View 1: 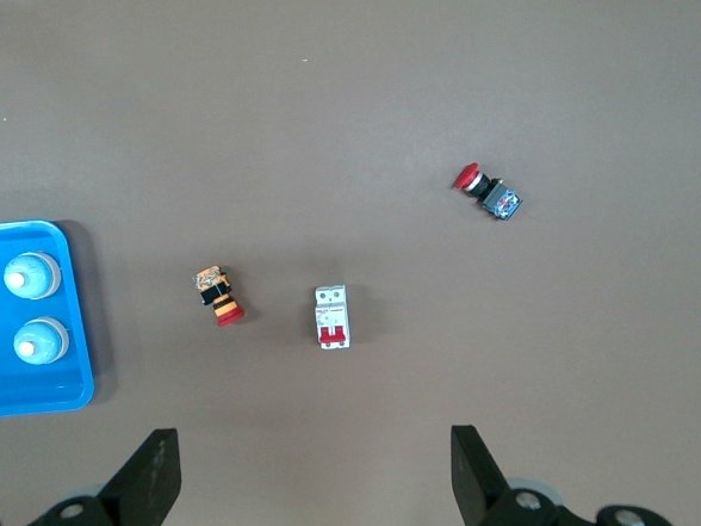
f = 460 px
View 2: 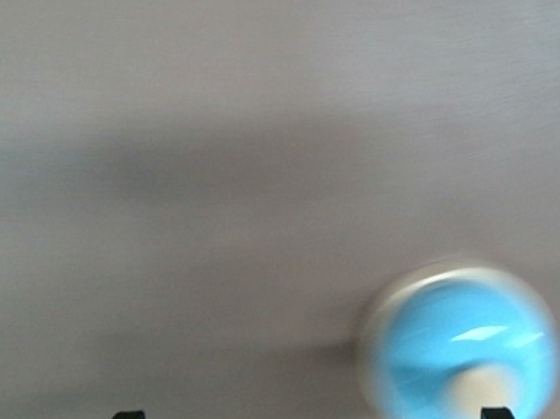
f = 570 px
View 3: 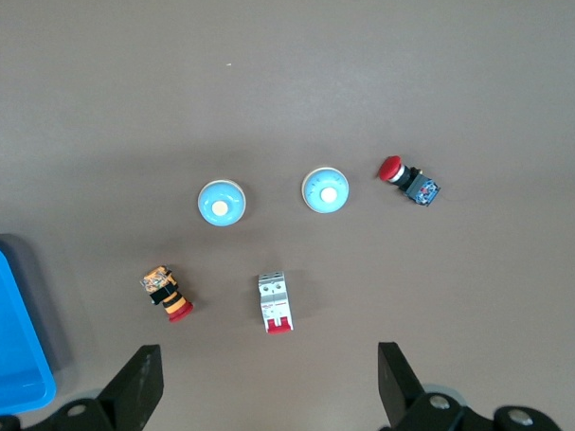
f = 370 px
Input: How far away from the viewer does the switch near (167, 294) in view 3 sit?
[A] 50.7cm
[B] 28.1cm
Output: [A]
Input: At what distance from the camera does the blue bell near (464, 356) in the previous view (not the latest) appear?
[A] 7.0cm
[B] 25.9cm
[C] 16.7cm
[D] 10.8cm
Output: [C]
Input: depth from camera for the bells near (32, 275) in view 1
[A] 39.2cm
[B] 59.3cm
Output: [B]
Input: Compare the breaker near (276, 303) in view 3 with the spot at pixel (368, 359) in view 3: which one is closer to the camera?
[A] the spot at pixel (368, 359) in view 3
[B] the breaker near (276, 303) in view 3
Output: [B]
